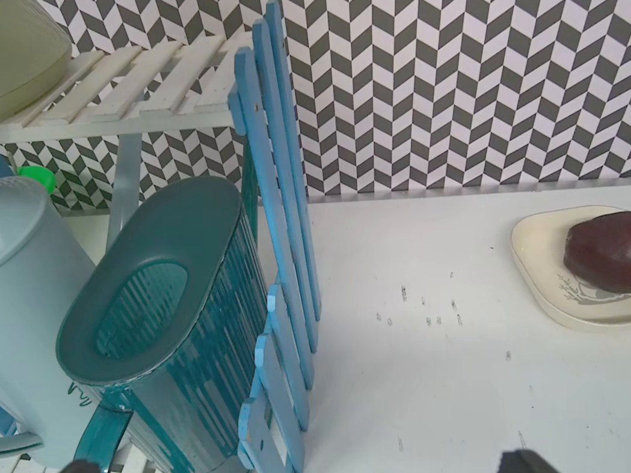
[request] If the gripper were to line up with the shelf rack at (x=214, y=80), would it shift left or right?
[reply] I'd say left.
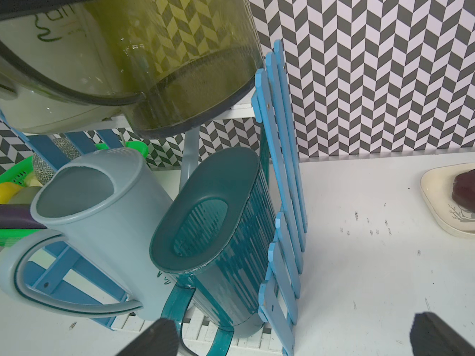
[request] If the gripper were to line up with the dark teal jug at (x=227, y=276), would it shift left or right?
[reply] I'd say left.
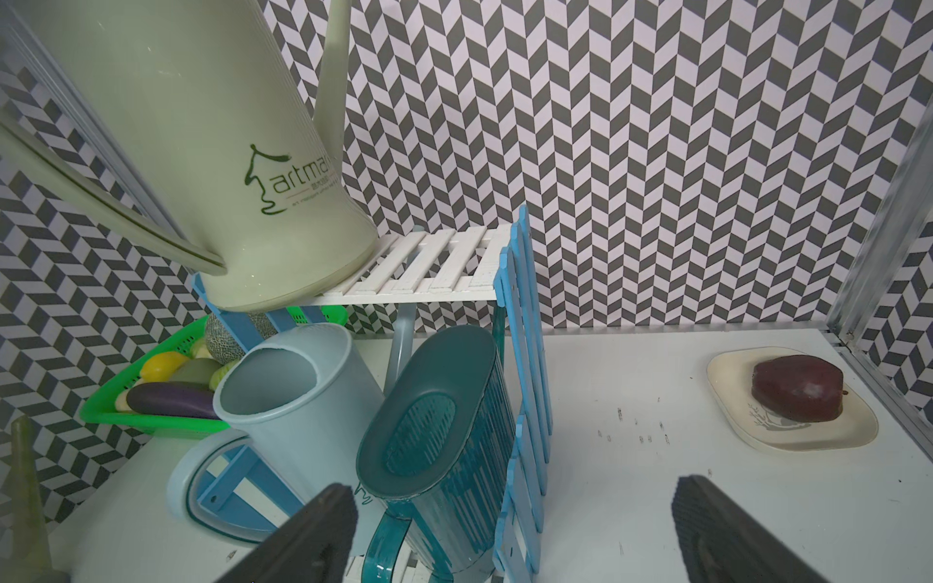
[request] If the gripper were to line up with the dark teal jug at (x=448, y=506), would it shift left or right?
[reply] I'd say left.
